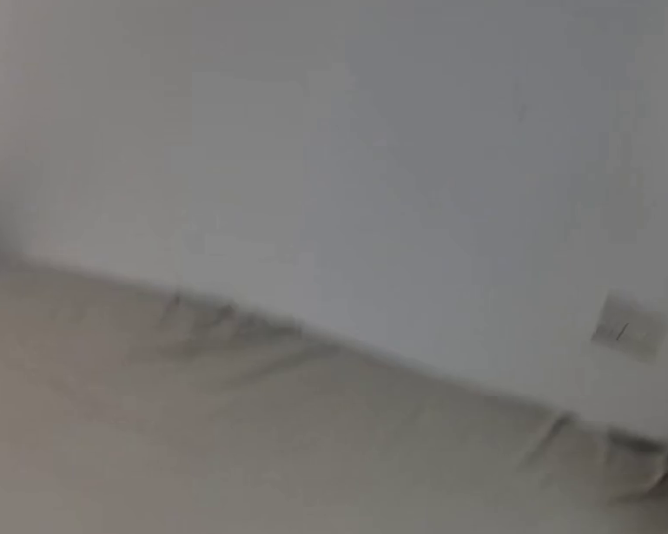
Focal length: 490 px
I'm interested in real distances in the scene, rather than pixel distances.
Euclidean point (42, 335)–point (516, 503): 92.7 cm
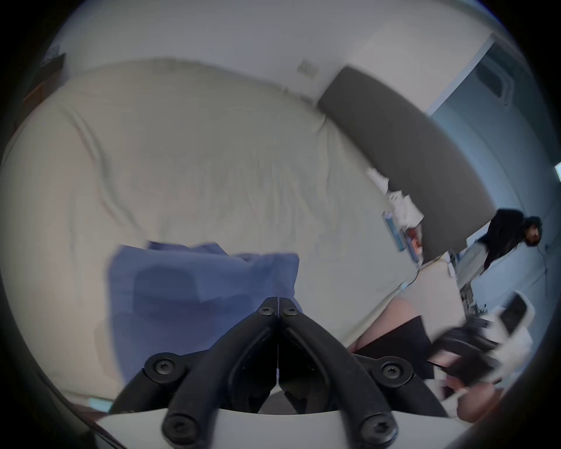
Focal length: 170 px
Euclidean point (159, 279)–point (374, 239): 50.6 cm
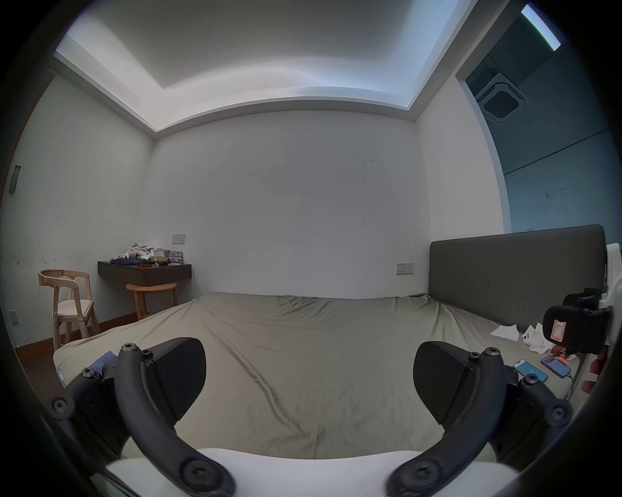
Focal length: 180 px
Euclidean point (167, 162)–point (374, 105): 240.0 cm
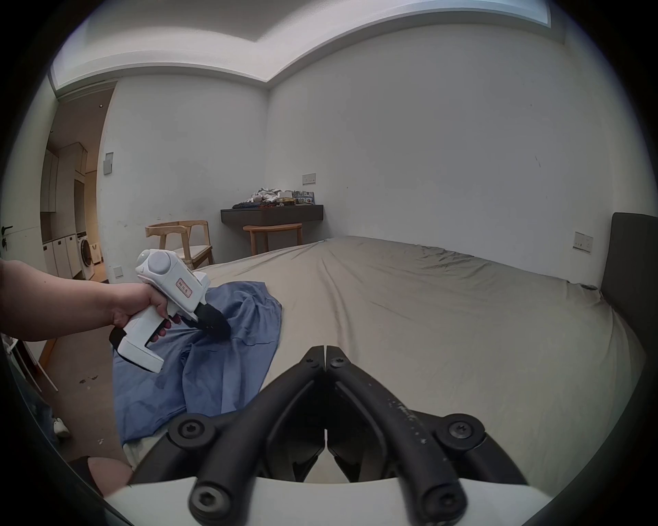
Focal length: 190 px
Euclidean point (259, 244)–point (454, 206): 145.1 cm
